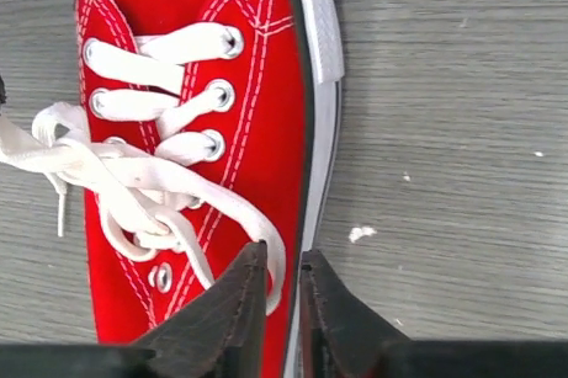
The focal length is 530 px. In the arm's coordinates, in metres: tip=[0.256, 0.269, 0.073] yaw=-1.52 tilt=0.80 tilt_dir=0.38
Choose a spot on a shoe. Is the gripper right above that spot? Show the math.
Shoe: at (195, 145)
Where the gripper would land: (324, 232)
Gap right in the picture ≈ -0.032 m
Gap up in the picture ≈ 0.032 m
Picture right, in the arm's axes = (cos(yaw), sin(yaw)) = (cos(-1.52), sin(-1.52)) = (0.051, -0.999)
Picture up, in the arm's axes = (-sin(yaw), cos(yaw)) = (0.999, 0.051)
Move = gap right × picture right + gap up × picture up = -0.032 × (0.051, -0.999) + 0.032 × (0.999, 0.051) = (0.030, 0.034) m
Goal = tip + move = (0.256, 0.269) + (0.030, 0.034) = (0.286, 0.303) m
Length of the move = √(0.030² + 0.034²) = 0.045 m
Lined up (within 0.02 m)? 0.045 ≥ 0.02, so no
